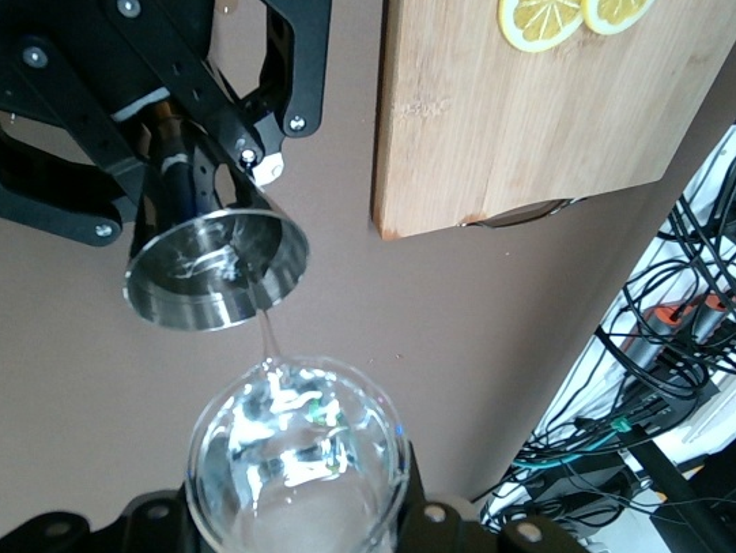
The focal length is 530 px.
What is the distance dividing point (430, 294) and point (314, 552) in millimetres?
311

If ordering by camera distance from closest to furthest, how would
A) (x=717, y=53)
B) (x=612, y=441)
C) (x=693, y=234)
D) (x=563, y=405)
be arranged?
(x=717, y=53), (x=693, y=234), (x=563, y=405), (x=612, y=441)

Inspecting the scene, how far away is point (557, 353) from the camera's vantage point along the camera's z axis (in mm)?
598

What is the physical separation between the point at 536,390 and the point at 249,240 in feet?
1.929

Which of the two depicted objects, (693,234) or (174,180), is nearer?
(174,180)

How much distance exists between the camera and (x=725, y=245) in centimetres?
55.3

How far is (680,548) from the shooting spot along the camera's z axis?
87.8cm

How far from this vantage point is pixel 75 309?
31.1cm

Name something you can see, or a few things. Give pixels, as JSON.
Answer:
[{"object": "tilted glass", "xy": [297, 473]}]

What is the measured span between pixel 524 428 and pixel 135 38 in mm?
712

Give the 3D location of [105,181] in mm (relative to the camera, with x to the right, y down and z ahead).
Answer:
(-76, -27, 149)

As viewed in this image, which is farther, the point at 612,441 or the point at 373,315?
the point at 612,441

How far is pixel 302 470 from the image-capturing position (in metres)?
0.143

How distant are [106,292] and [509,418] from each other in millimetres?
526

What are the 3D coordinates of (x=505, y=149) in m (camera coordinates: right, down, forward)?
(0.085, -0.079, 0.331)

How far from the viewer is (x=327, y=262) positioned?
1.195 feet

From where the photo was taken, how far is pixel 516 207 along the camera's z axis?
373 mm

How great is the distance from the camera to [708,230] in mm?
509
